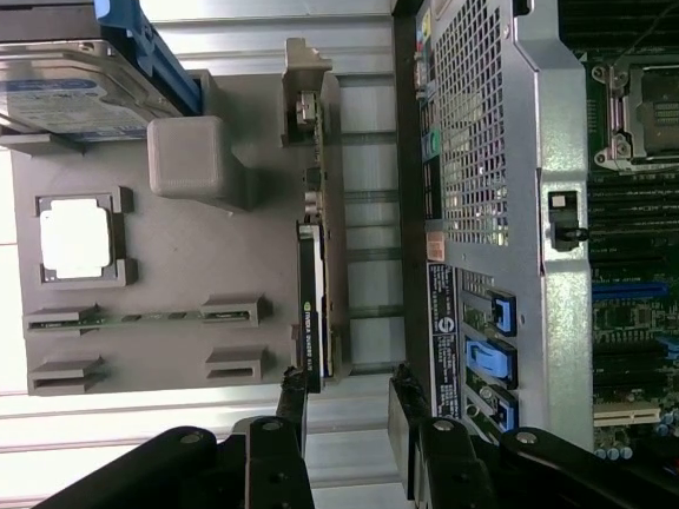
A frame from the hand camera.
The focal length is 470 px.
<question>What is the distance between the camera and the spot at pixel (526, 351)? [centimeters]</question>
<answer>16.8 centimeters</answer>
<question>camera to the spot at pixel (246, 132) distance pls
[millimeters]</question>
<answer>306 millimeters</answer>
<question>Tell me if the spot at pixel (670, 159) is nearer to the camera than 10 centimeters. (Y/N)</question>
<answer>N</answer>
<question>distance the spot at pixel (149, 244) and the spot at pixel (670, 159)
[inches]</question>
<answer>13.7 inches</answer>
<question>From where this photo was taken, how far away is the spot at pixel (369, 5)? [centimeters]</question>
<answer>31.2 centimeters</answer>
